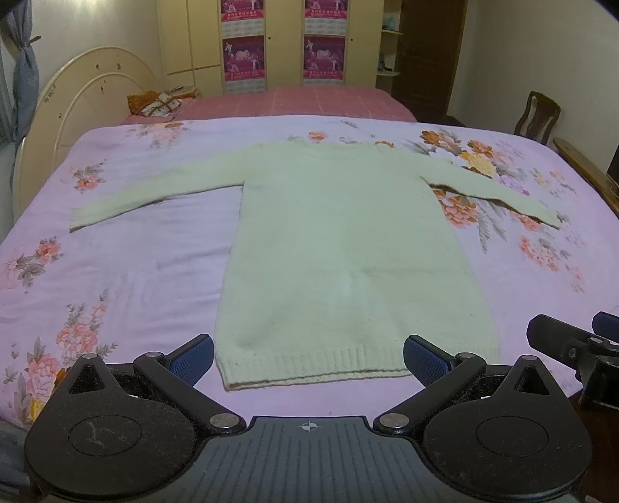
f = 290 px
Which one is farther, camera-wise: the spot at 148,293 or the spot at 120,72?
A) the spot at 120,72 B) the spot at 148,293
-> A
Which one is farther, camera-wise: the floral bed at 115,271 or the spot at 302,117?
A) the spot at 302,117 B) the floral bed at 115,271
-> A
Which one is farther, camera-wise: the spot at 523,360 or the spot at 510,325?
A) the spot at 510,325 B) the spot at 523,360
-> A
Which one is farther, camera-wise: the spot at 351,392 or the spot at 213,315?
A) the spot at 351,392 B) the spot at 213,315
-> B
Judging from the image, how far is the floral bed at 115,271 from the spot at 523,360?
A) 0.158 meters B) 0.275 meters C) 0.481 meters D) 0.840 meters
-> C
